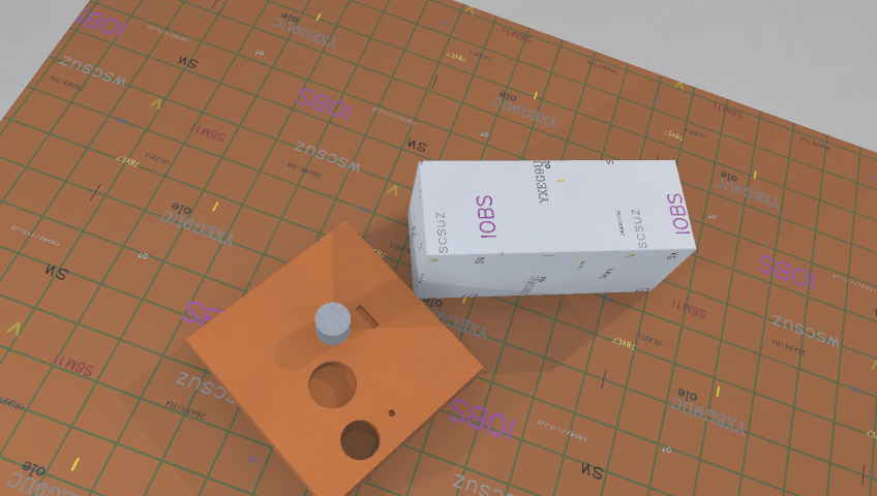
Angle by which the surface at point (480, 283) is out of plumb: 0°
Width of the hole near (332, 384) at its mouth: 1.5 in
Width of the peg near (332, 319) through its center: 1.1 in
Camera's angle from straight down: 25°
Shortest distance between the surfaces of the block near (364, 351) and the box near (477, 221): 0.4 in
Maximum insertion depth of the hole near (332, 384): 0.5 in
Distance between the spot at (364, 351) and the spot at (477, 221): 5.3 in
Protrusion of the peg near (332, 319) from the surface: 1.0 in
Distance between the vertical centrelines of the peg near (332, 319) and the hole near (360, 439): 3.5 in
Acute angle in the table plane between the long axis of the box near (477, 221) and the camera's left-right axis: 5°
